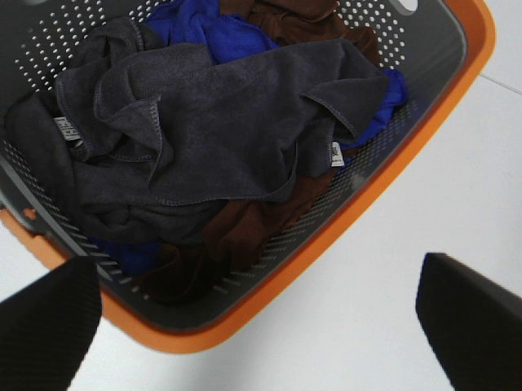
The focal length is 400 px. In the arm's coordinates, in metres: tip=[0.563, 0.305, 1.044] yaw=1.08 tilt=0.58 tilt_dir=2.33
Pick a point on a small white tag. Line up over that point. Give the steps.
Small white tag: pixel (336, 153)
Where the gripper would land: (196, 263)
Gap right in the image ≈ 0.136 m
Gap up in the image ≈ 0.108 m
Image right, in the arm's axes = (cos(yaw), sin(yaw)) = (cos(1.08), sin(1.08)) = (0.471, 0.882)
Image up, in the arm's axes = (-sin(yaw), cos(yaw)) = (-0.882, 0.471)
Move = gap right * image right + gap up * image up = 0.136 * (0.471, 0.882) + 0.108 * (-0.882, 0.471) = (-0.031, 0.171) m
New position = tip + move = (0.563, 0.305) + (-0.031, 0.171) = (0.532, 0.476) m
Distance to move = sqrt((-0.031)^2 + 0.171^2) = 0.174 m
Lined up to begin with (within 0.02 m)? 0.174 >= 0.02, so no
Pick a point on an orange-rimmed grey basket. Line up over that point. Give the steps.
Orange-rimmed grey basket: pixel (424, 56)
Where the gripper would land: (196, 263)
Gap right in the image ≈ 0.212 m
Gap up in the image ≈ 0.201 m
Image right, in the arm's axes = (cos(yaw), sin(yaw)) = (cos(1.08), sin(1.08)) = (0.471, 0.882)
Image up, in the arm's axes = (-sin(yaw), cos(yaw)) = (-0.882, 0.471)
Move = gap right * image right + gap up * image up = 0.212 * (0.471, 0.882) + 0.201 * (-0.882, 0.471) = (-0.077, 0.282) m
New position = tip + move = (0.563, 0.305) + (-0.077, 0.282) = (0.486, 0.587) m
Distance to move = sqrt((-0.077)^2 + 0.282^2) = 0.292 m
Lined up to begin with (within 0.02 m)? 0.292 >= 0.02, so no
